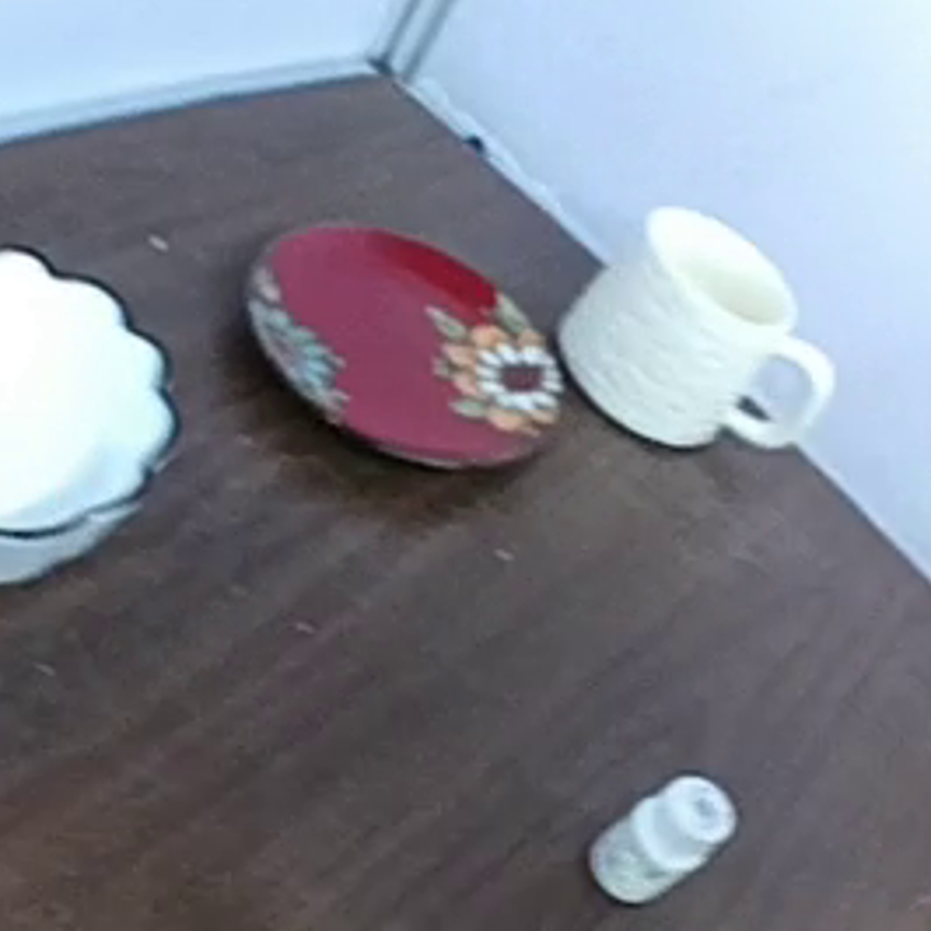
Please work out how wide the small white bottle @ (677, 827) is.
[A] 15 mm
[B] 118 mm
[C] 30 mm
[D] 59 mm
C
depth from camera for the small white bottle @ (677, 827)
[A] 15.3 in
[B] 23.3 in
A
